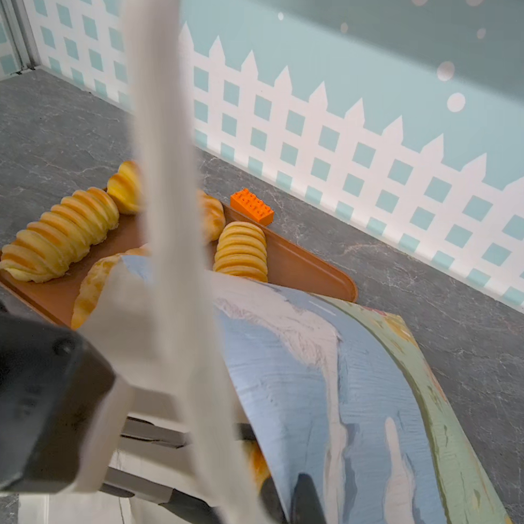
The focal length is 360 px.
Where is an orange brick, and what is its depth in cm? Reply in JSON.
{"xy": [246, 202], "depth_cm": 53.5}
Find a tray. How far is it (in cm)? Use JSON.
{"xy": [299, 271], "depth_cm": 49.5}
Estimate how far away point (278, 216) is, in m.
0.564
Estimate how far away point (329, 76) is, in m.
0.506
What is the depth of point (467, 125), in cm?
46.1
